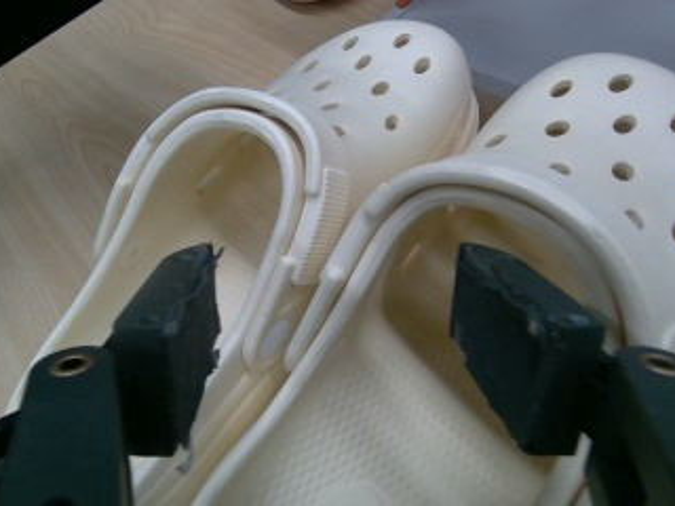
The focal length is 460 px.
> Depth estimate for the spot at pixel (587, 251), please. In cm, please. Tell me briefly.
Estimated at 11 cm.
> Which is closest to the camera between the spot at pixel (543, 353) and the spot at pixel (403, 129)? Tell me briefly.
The spot at pixel (543, 353).
> For my depth test, please say which of the spot at pixel (315, 220) and the spot at pixel (530, 34) is the farther object. Answer in a sentence.
The spot at pixel (530, 34) is further.
> Please report the distance between the lens and the spot at pixel (606, 275). In cm, please. Tell me briefly.
About 11 cm from the camera.
> what depth is the spot at pixel (437, 327) at
In cm, please. Tell me briefly.
Around 18 cm.
